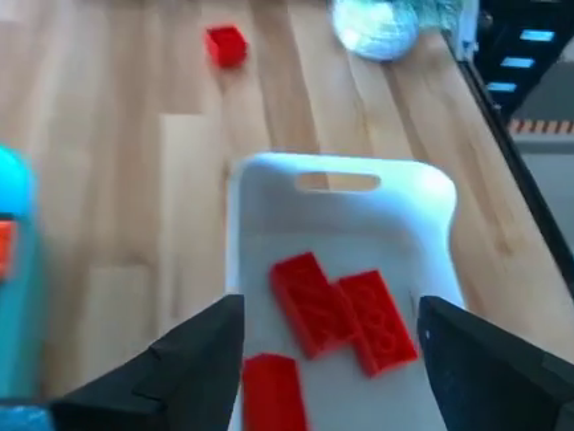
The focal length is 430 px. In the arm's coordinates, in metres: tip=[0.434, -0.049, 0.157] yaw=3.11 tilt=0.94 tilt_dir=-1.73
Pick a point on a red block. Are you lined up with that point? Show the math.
Red block: at (275, 411)
Spot straight below the gripper: (276, 423)
Offset right in the picture: about 0.000 m
Offset up in the picture: about 0.007 m
Picture right, in the arm's axes = (cos(yaw), sin(yaw)) = (cos(3.11), sin(3.11)) = (-1.000, 0.032)
Picture up, in the arm's axes = (-sin(yaw), cos(yaw)) = (-0.032, -1.000)
Move = offset right * picture right + offset up * picture up = 0.000 * (-1.000, 0.032) + 0.007 * (-0.032, -1.000) = (0.000, -0.007) m
New position = tip + move = (0.434, -0.049) + (0.000, -0.007) = (0.434, -0.056) m
Length of the move = sqrt(0.000^2 + (-0.007)^2) = 0.007 m
Lined up (within 0.02 m)? 0.007 < 0.02, so yes
